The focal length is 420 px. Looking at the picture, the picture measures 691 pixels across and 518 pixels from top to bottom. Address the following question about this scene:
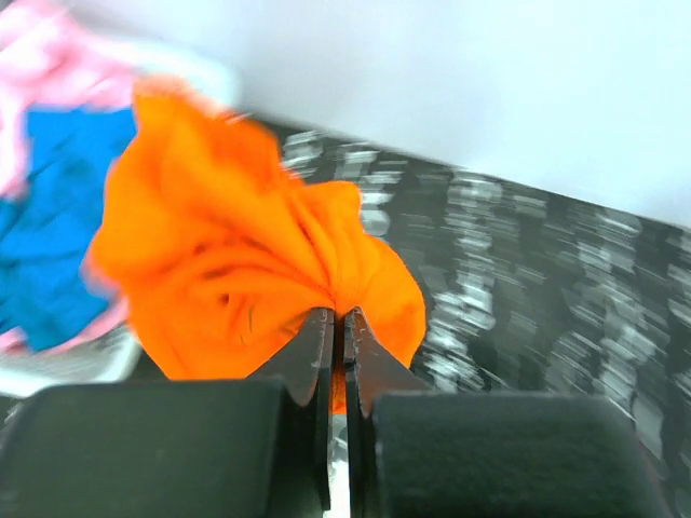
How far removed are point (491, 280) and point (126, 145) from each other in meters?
0.457

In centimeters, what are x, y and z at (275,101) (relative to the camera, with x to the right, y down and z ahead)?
(-8.9, -20.2, 52.5)

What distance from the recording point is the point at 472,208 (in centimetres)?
56.7

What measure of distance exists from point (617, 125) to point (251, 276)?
48.4 cm

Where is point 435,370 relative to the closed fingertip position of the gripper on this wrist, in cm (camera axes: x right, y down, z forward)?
(10.4, 10.5, 33.5)

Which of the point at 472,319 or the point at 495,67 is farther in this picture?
the point at 472,319

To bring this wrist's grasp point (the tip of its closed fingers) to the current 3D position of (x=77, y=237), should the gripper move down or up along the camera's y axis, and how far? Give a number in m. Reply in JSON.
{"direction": "up", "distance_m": 0.044}

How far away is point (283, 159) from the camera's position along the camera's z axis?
54.8 centimetres

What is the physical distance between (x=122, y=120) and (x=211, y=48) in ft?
0.416

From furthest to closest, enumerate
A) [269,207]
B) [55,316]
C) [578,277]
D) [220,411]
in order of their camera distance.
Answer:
[578,277], [55,316], [269,207], [220,411]

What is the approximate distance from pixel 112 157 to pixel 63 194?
0.063 m

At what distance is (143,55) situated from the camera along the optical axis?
17.71 inches

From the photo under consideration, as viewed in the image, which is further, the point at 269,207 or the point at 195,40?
the point at 195,40

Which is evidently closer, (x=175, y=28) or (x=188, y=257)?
(x=188, y=257)

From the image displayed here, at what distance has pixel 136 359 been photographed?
0.438 metres

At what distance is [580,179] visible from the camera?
55.8 centimetres

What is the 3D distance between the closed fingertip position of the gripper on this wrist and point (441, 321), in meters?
0.378

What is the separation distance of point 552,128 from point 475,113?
91mm

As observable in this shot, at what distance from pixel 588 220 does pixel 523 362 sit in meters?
0.238

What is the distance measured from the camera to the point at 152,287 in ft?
0.493

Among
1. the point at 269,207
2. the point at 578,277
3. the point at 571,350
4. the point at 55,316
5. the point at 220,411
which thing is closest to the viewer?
the point at 220,411

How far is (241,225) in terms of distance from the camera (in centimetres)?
14.5

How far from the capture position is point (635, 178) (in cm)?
53.5

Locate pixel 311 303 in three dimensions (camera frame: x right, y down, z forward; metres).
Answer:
(-0.012, 0.013, 0.138)

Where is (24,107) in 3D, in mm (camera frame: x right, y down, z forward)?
(-344, -166, 444)

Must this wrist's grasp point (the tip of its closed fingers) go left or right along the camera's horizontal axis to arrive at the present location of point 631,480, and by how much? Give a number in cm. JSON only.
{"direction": "right", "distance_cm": 2.2}

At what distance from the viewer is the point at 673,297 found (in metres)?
0.568
